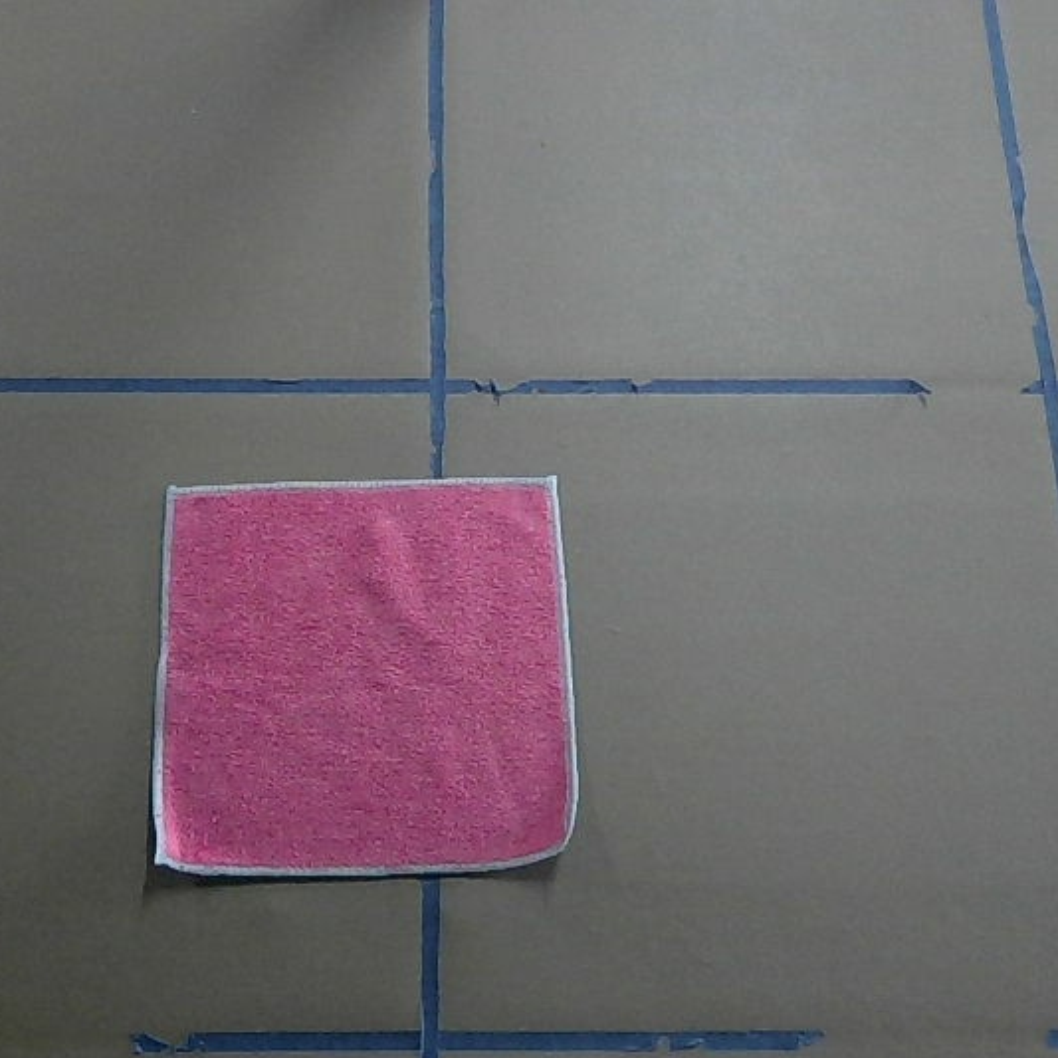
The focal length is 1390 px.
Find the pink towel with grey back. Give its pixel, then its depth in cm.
(353, 676), 82.5 cm
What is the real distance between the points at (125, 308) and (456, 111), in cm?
27.0
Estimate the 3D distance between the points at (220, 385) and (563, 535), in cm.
24.3
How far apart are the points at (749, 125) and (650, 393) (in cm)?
22.5
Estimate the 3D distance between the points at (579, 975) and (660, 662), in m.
0.19
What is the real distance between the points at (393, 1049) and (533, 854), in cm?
13.0
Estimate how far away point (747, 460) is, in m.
0.88
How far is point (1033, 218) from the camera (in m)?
0.94
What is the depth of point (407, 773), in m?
0.80
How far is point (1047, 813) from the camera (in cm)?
80.1
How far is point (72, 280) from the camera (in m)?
0.92
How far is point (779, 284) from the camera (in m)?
0.93
